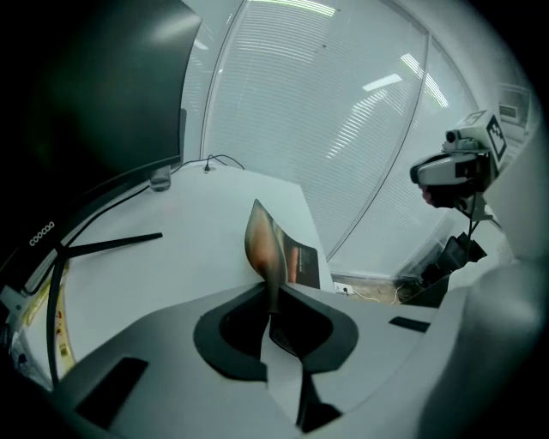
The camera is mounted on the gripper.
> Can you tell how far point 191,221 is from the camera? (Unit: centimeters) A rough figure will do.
27 cm
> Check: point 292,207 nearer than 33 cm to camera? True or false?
False
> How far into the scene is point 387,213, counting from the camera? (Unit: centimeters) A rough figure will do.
82 cm
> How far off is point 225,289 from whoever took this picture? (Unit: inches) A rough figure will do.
7 in
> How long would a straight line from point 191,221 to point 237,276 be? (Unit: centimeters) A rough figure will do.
17 cm
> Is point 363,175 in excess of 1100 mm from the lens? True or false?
False
